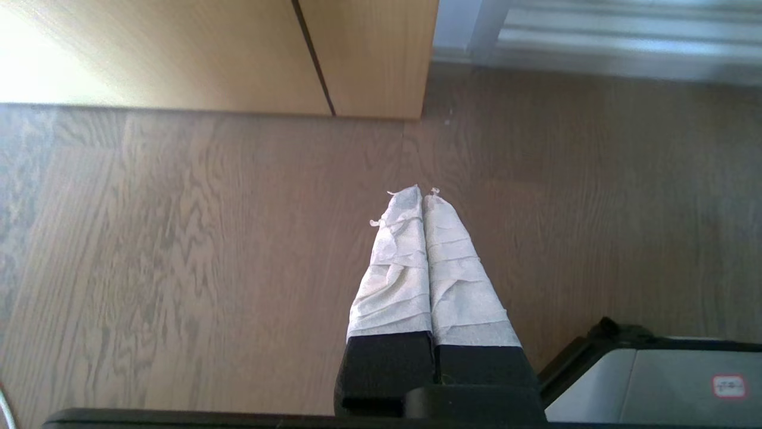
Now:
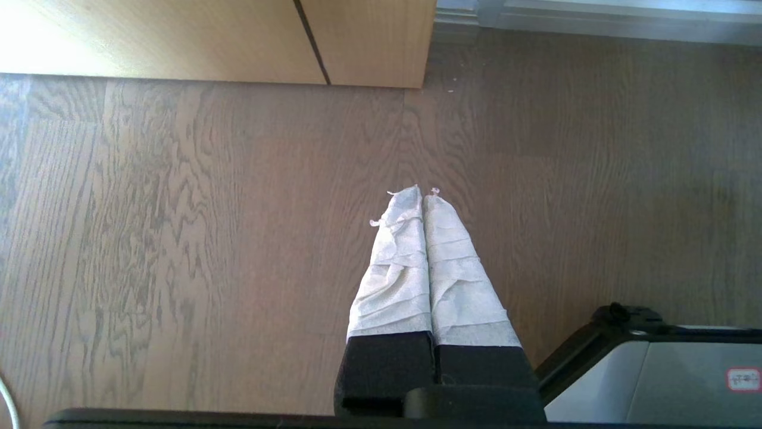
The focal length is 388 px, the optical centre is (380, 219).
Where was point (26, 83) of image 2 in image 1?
[52, 113]
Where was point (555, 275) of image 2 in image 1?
[550, 296]
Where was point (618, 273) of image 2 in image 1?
[611, 294]
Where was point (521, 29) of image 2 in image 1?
[512, 66]
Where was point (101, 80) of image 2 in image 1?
[122, 110]
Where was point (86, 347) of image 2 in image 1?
[91, 365]
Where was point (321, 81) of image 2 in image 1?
[326, 111]
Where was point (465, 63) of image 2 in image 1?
[461, 97]
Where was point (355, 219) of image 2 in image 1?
[356, 240]
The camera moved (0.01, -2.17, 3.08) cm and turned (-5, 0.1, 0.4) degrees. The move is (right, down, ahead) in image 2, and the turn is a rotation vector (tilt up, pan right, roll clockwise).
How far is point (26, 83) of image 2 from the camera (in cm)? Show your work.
Same point in image 1: (52, 113)
Lens distortion: small
Without the rotation = (52, 113) rotated by (5, -0.1, -0.4) degrees = (41, 78)
Shift in x = 41 - 26 = 15 px
Pixels from centre = 41 - 380 = -339 px
Depth = (focal length * move right - pixels from centre * move ahead) / shift = (388 * 0.01 - (-339) * 3.08) / 15 = (3.88 - (-1044.12)) / 15 = 1048 / 15 = 69.9 cm
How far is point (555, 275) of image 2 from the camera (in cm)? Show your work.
Same point in image 1: (550, 296)
Lens distortion: small
Without the rotation = (550, 296) rotated by (5, -0.1, -0.4) degrees = (547, 260)
Shift in y = 260 - 275 = -15 px
Pixels from centre = 260 - 219 = 41 px
Depth = (focal length * move down - pixels from centre * move ahead) / shift = (388 * (-2.17) - 41 * 3.08) / (-15) = (-841.96 - 126.28) / (-15) = -968.24 / (-15) = 64.5 cm
